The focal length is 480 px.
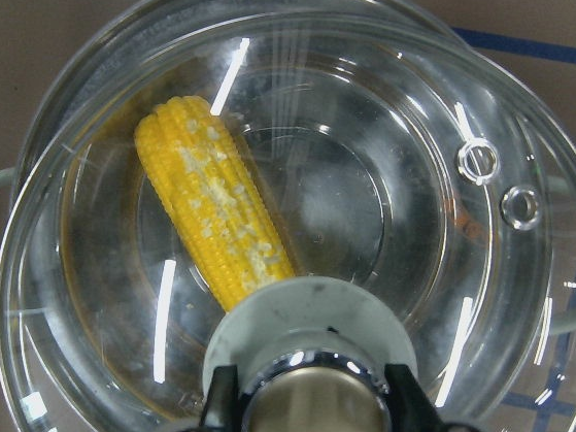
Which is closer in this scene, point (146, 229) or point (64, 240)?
point (64, 240)

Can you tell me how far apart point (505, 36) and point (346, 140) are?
151mm

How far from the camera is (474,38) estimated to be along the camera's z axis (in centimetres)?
31.9

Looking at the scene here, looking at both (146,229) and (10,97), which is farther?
(10,97)

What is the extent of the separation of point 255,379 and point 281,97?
14.8cm

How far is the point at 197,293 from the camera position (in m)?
0.264

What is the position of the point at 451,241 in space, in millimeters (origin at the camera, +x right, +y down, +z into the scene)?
(85, 13, 252)

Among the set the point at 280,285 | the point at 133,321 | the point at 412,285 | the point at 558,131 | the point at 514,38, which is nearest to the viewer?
the point at 280,285

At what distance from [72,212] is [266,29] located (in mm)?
111

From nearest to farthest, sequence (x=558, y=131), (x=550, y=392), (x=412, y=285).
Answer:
(x=558, y=131), (x=412, y=285), (x=550, y=392)

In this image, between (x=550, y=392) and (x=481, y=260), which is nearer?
(x=481, y=260)

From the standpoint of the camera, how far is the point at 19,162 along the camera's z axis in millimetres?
217

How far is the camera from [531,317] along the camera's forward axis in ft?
0.692

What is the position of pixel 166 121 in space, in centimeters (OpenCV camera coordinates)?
(-6.4, -5.0, 25.1)

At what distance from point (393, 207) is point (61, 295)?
0.173 m

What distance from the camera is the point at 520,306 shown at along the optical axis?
0.215 m

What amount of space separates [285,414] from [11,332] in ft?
0.390

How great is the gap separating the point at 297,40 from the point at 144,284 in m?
0.139

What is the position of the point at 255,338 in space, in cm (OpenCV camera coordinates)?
(-1.0, 3.7, 14.5)

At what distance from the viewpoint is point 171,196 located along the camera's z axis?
25.5 centimetres

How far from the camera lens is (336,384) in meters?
0.126

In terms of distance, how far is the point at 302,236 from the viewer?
28.7 cm

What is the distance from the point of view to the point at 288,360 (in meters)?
0.129
